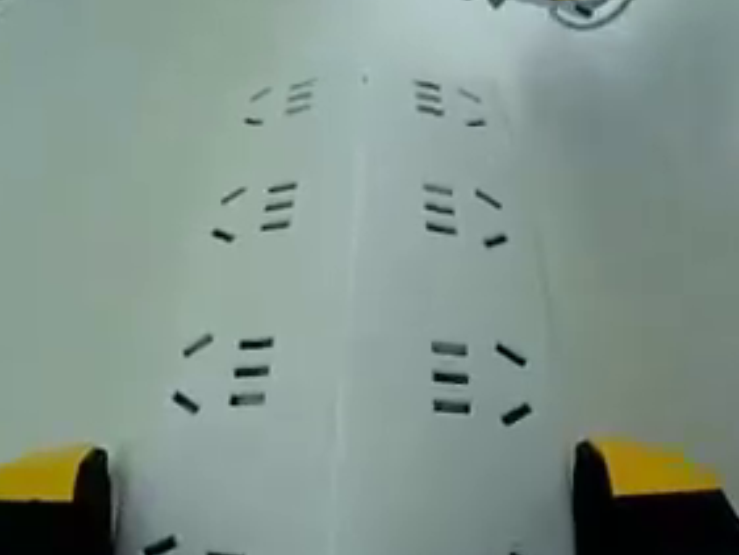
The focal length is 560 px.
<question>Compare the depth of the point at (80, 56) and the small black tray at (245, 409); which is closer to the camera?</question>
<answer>Not in view.</answer>
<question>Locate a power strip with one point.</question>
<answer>(345, 327)</answer>
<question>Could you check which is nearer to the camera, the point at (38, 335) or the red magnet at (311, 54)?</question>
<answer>Not found.</answer>
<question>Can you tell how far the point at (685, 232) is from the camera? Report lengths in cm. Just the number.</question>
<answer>17.1</answer>
